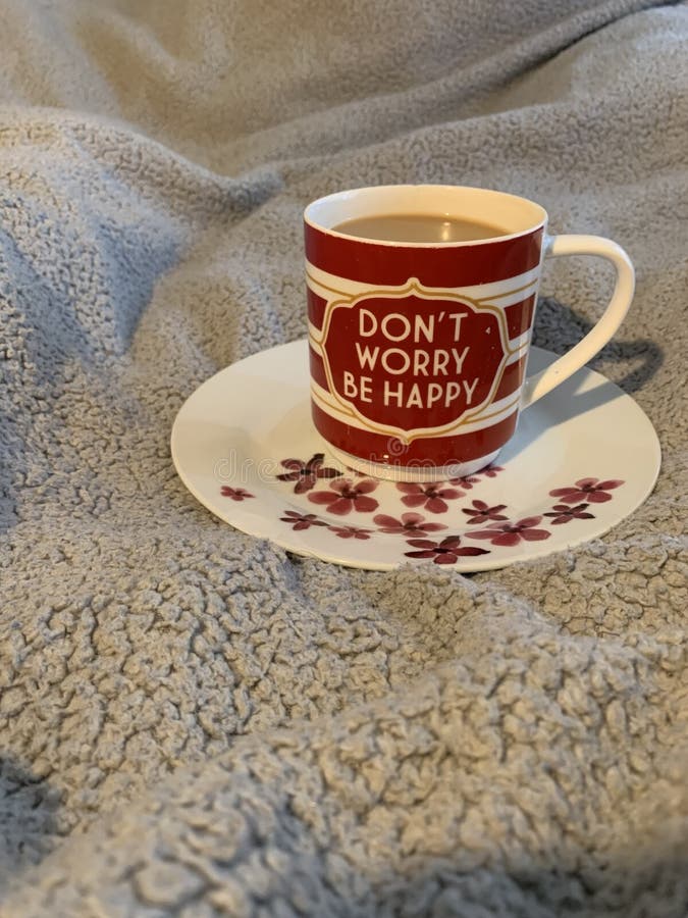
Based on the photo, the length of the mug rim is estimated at eighty-four millimetres.
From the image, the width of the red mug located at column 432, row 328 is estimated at ninety-six millimetres.
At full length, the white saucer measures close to one hundred sixty-three millimetres.
